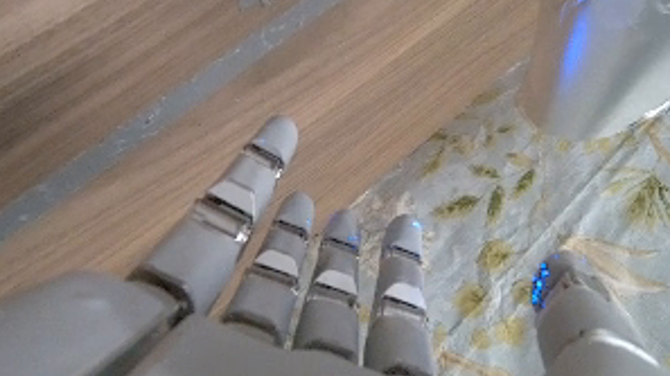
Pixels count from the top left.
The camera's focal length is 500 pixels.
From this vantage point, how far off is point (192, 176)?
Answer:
347 millimeters
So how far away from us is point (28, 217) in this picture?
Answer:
276 millimeters
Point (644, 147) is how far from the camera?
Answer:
502 millimeters
